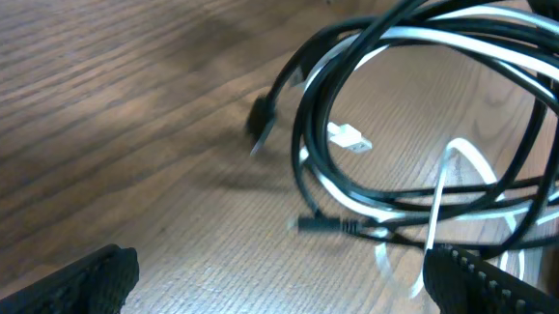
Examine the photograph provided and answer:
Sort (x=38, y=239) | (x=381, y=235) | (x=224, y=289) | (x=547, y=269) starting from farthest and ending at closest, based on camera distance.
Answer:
(x=547, y=269) → (x=381, y=235) → (x=224, y=289) → (x=38, y=239)

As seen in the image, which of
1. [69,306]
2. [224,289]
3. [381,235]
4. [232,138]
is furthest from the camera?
[381,235]

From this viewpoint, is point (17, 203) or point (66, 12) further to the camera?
point (66, 12)

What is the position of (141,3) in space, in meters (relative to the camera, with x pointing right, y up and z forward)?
(-0.097, 0.108, 0.219)

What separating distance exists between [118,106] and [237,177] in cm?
8.7

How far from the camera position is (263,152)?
231 millimetres

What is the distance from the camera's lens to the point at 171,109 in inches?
8.15

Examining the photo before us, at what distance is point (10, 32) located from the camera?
176 mm

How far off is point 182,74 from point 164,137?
0.049 meters

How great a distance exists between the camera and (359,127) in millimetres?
287

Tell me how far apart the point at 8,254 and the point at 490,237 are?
0.402 m

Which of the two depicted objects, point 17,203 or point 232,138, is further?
point 232,138

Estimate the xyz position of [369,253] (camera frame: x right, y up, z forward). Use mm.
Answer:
(72, -77, 249)

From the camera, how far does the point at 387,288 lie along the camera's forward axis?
247 millimetres

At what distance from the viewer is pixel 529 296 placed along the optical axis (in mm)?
64

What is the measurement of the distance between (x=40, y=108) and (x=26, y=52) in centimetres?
3.5

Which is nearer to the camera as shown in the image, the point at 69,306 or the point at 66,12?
the point at 69,306

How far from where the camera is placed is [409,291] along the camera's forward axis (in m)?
0.257

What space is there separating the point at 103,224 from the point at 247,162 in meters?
0.095

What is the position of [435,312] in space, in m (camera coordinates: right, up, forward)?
(0.043, -0.043, 0.086)

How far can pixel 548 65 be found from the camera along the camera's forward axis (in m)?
0.101

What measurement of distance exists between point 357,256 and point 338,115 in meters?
0.120

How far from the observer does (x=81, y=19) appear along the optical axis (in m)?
0.196
